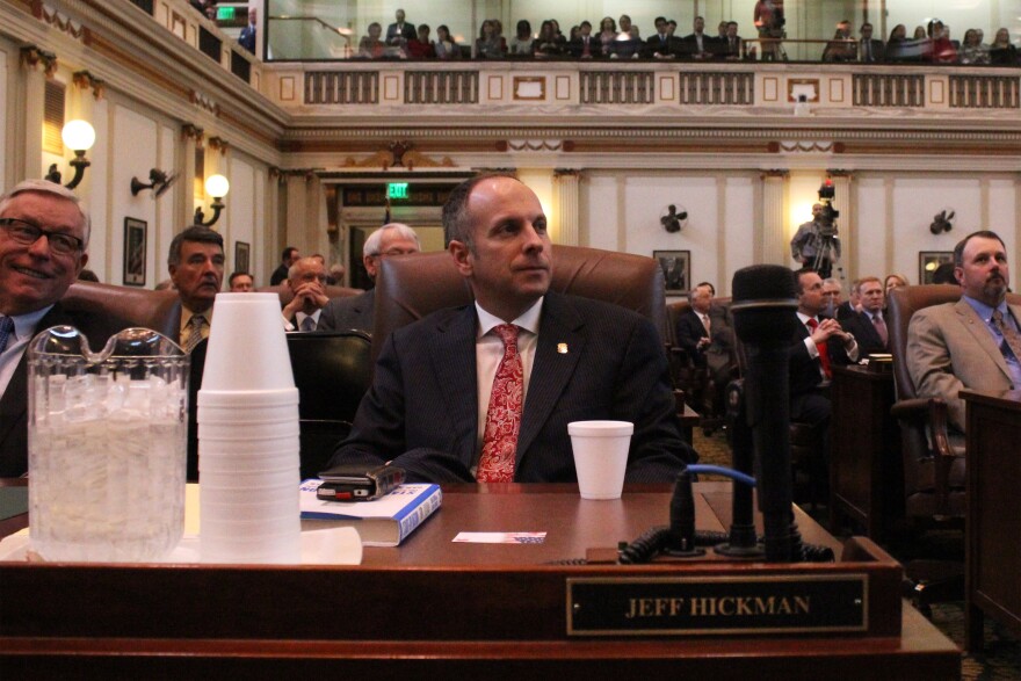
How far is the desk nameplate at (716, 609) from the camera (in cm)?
73.3
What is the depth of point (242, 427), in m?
0.812
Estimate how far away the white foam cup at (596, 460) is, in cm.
133.6
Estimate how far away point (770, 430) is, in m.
0.777
